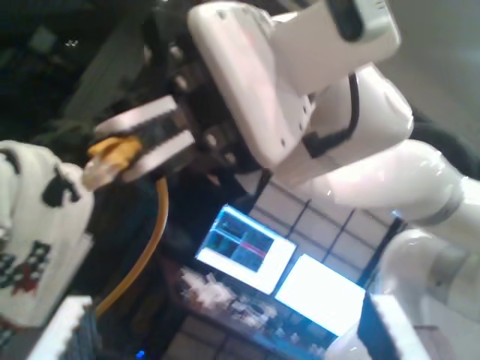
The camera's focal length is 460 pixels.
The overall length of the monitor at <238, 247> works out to 0.4m.
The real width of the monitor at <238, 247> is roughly 0.3m.
